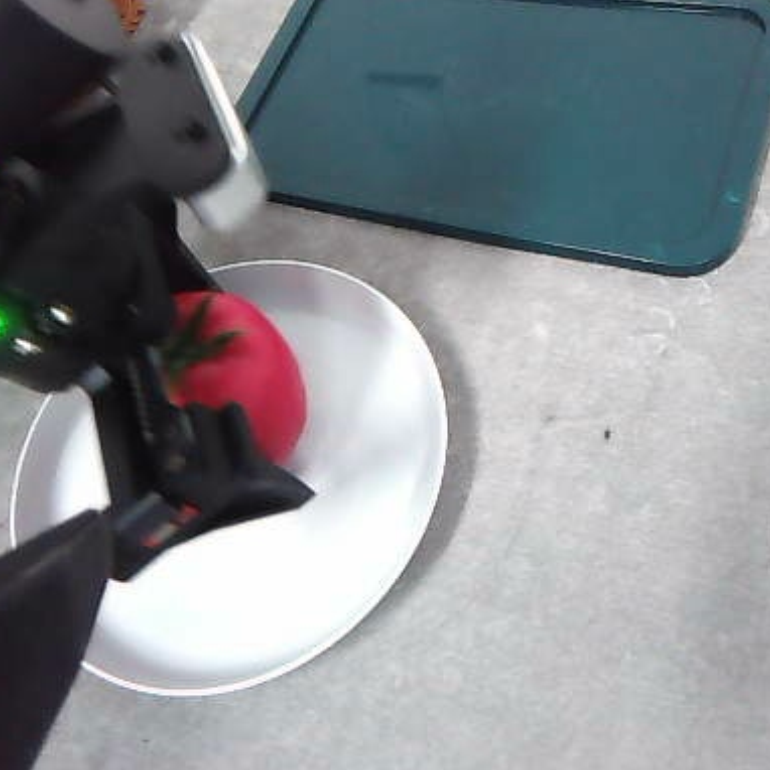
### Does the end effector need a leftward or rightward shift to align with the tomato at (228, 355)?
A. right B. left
B.

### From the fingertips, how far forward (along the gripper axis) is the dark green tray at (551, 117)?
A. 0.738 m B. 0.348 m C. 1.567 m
B.

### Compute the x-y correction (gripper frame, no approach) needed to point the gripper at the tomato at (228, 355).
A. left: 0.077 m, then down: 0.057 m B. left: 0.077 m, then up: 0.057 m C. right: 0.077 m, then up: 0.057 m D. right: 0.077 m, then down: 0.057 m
A.

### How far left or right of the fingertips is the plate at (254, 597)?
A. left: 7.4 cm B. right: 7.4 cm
A.

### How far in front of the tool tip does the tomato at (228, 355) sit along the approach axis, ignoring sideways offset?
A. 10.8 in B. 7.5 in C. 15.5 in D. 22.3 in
B.

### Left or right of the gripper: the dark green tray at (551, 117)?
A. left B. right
B.

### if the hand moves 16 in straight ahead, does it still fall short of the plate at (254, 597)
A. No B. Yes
A.

